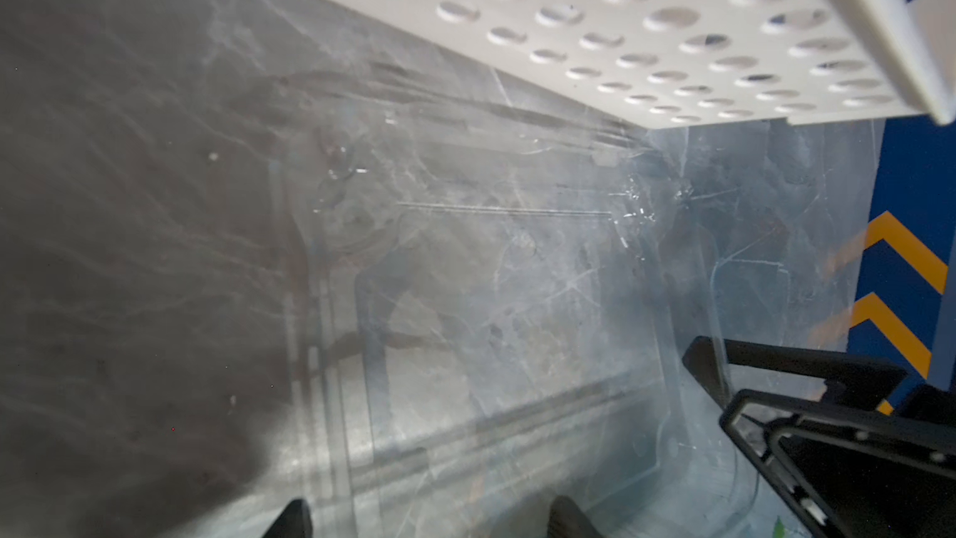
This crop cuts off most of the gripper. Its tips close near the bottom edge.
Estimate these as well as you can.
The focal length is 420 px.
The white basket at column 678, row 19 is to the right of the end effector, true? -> Yes.
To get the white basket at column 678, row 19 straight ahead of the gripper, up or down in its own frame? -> Up.
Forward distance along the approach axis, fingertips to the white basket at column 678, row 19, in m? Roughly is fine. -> 0.03 m.
